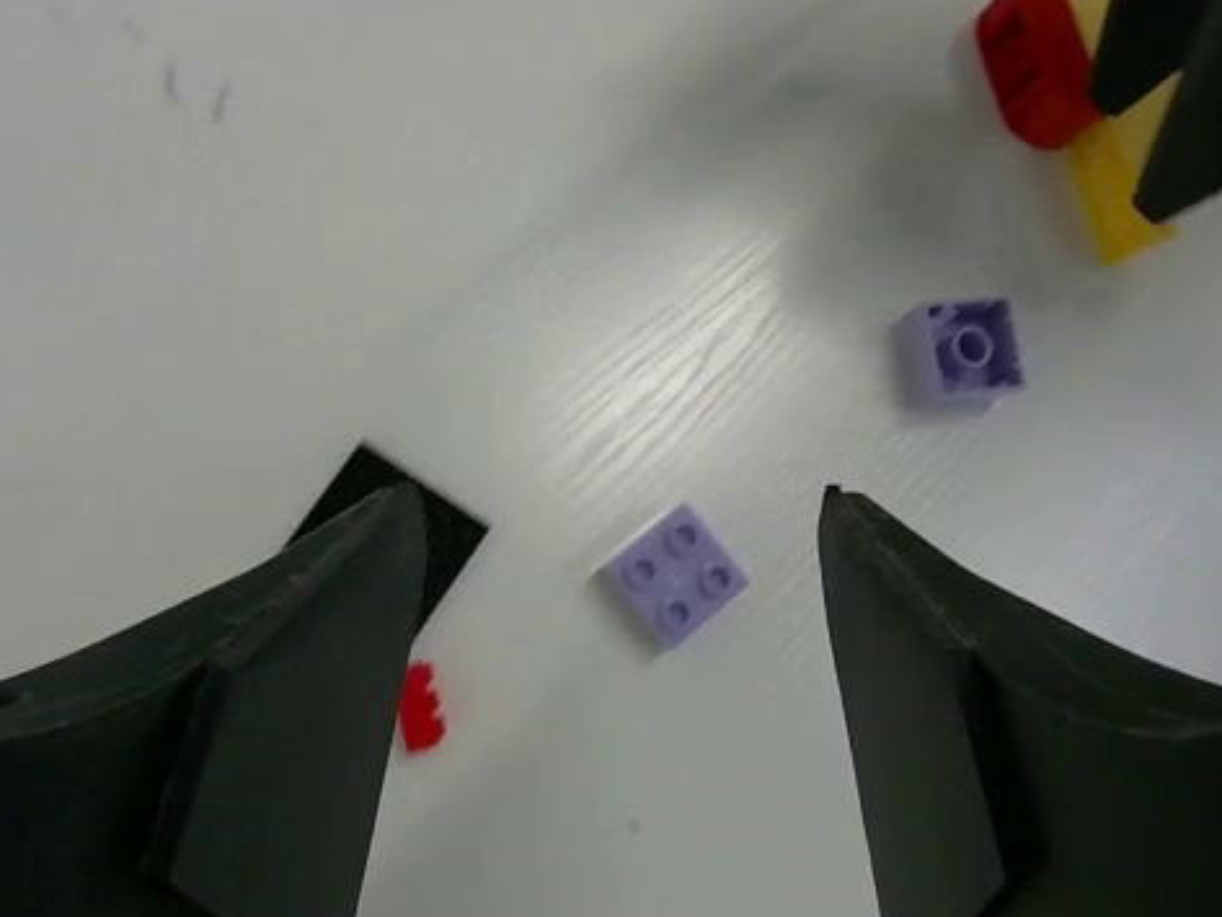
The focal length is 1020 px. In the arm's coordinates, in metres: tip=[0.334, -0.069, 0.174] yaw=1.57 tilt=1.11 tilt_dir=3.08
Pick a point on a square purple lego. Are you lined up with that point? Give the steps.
Square purple lego: at (673, 577)
Spot straight below the gripper: (573, 577)
Error right in the image ~ 0.029 m
Error up in the image ~ -0.001 m
Image right, in the arm's axes = (cos(yaw), sin(yaw)) = (cos(1.57), sin(1.57)) = (0.001, 1.000)
Image up, in the arm's axes = (-sin(yaw), cos(yaw)) = (-1.000, 0.001)
Move = error right * image right + error up * image up = 0.029 * (0.001, 1.000) + (-0.001) * (-1.000, 0.001) = (0.001, 0.029) m
New position = tip + move = (0.334, -0.069) + (0.001, 0.029) = (0.335, -0.040) m
Length of the move = sqrt(0.001**2 + 0.029**2) = 0.029 m
Lined up (within 0.02 m)? 0.029 >= 0.02, so no
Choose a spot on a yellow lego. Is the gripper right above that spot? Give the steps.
Yellow lego: at (1109, 156)
Spot straight below the gripper: (573, 577)
Error right in the image ~ 0.182 m
Error up in the image ~ 0.141 m
Image right, in the arm's axes = (cos(yaw), sin(yaw)) = (cos(1.57), sin(1.57)) = (0.001, 1.000)
Image up, in the arm's axes = (-sin(yaw), cos(yaw)) = (-1.000, 0.001)
Move = error right * image right + error up * image up = 0.182 * (0.001, 1.000) + 0.141 * (-1.000, 0.001) = (-0.141, 0.182) m
New position = tip + move = (0.334, -0.069) + (-0.141, 0.182) = (0.193, 0.113) m
Length of the move = sqrt((-0.141)**2 + 0.182**2) = 0.230 m
Lined up (within 0.02 m)? 0.230 >= 0.02, so no
